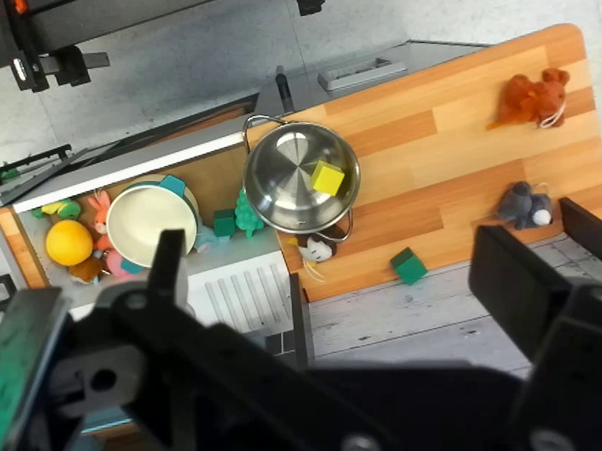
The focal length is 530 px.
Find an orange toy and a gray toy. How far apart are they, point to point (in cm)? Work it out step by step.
Orange toy: pixel (532, 100), depth: about 61.2 cm
Gray toy: pixel (526, 209), depth: about 64.2 cm
Offset across the image: about 12.8 cm
Depth offset = 64.2 - 61.2 = 3.0 cm
Straight-line distance = sqrt(offset across the image^2 + depth offset^2) = sqrt(12.8^2 + 3.0^2) = 13.1 cm
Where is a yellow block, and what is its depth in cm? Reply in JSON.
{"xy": [328, 173], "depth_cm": 63.1}
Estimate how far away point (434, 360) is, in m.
0.560
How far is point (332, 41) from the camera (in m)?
1.209
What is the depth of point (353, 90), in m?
0.664
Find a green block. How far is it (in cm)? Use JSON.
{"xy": [408, 267], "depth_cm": 68.6}
